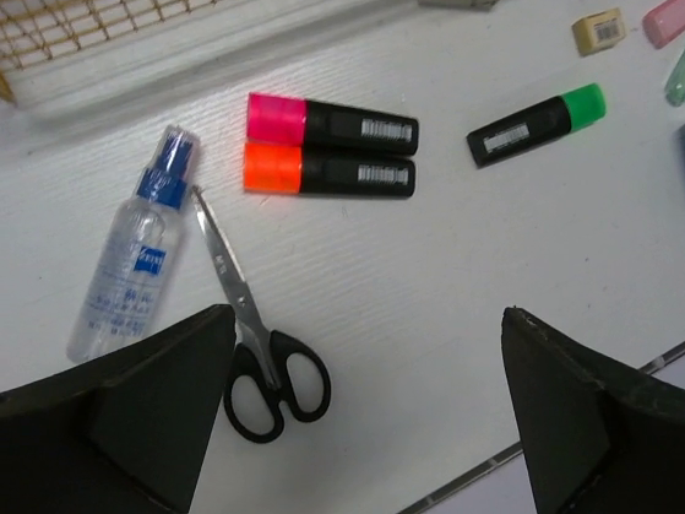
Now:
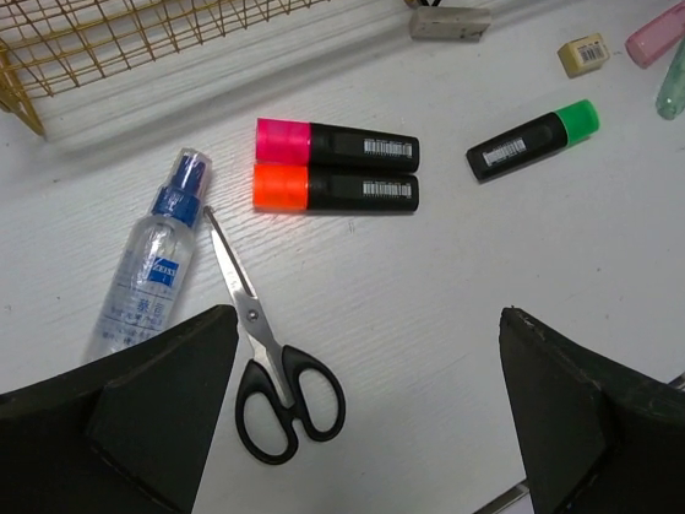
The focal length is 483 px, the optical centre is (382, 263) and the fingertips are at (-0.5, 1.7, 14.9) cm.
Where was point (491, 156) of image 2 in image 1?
[493, 142]
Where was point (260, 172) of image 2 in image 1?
[251, 152]
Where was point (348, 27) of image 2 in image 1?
out of view
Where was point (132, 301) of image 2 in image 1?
[119, 292]
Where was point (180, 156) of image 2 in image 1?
[166, 135]
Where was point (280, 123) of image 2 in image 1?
[273, 99]
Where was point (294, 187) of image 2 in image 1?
[287, 169]
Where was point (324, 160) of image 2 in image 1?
[319, 140]
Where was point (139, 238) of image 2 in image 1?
[123, 225]
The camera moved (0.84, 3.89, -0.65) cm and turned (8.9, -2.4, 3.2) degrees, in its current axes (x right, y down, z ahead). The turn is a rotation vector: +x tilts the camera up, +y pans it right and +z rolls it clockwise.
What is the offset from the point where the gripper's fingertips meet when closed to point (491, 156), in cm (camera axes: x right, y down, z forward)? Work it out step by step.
In image 1: (493, 142)
Lens distortion: small
Corrected for the turn = (493, 142) rotated by (-8.9, 2.4, -3.2) degrees = (506, 212)
Disparity in y = 212 - 156 = 56 px
Pixels from centre = 212 - 263 = -51 px
Depth = (focal length * move down - pixels from centre * move ahead) / disparity = (483 * 3.89 - (-51) * (-0.65)) / 56 = (1878.87 - 33.15) / 56 = 1845.72 / 56 = 33.0 cm
Right of the camera = (x - centre x) * depth / focal length = (491 - 382) * 33.0 / 483 = 7.4 cm
Down from the camera = (y - centre y) * depth / focal length = (156 - 263) * 33.0 / 483 = -7.3 cm
From the fingertips = (right, down, depth) - fingertips = (7.4, -7.3, 33.0) - (-0.5, 1.7, 14.9) = (7.9, -9.0, 18.1) cm
Between the fingers? no
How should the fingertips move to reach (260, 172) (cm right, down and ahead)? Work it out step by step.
In image 1: (251, 152)
Lens distortion: small
Corrected for the turn = (251, 152) rotated by (-8.9, 2.4, -3.2) degrees = (271, 236)
Disparity in y = 236 - 172 = 64 px
Pixels from centre = 236 - 263 = -27 px
Depth = (focal length * move down - pixels from centre * move ahead) / disparity = (483 * 3.89 - (-27) * (-0.65)) / 64 = (1878.87 - 17.55) / 64 = 1861.32 / 64 = 29.1 cm
Right of the camera = (x - centre x) * depth / focal length = (260 - 382) * 29.1 / 483 = -7.4 cm
Down from the camera = (y - centre y) * depth / focal length = (172 - 263) * 29.1 / 483 = -5.5 cm
From the fingertips = (right, down, depth) - fingertips = (-7.4, -5.5, 29.1) - (-0.5, 1.7, 14.9) = (-6.9, -7.2, 14.2) cm
Between the fingers? no
